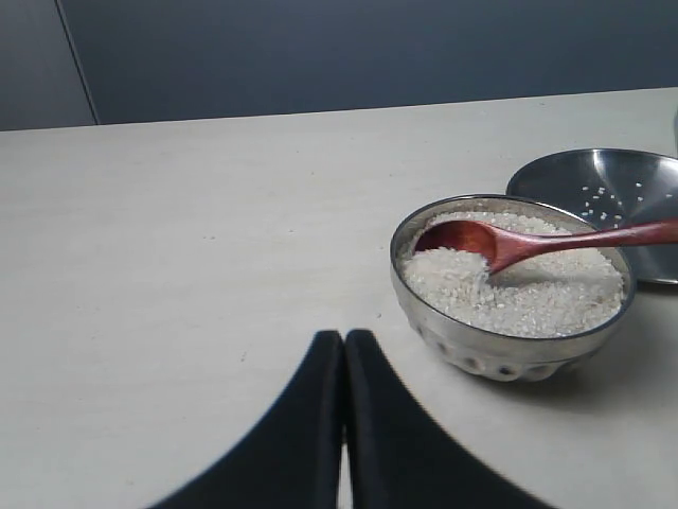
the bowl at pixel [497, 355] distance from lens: 28.8 cm
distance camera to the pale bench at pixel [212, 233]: 47.7 cm
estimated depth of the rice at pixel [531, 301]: 34.2 cm
